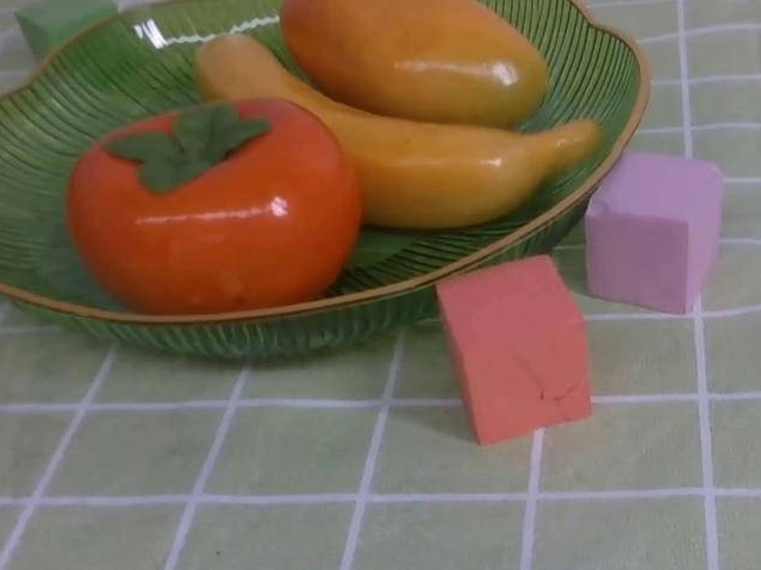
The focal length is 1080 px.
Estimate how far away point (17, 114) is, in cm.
41.3
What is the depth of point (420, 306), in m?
0.322
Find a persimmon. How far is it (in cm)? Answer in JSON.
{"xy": [213, 189], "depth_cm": 31.5}
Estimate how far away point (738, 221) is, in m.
0.379
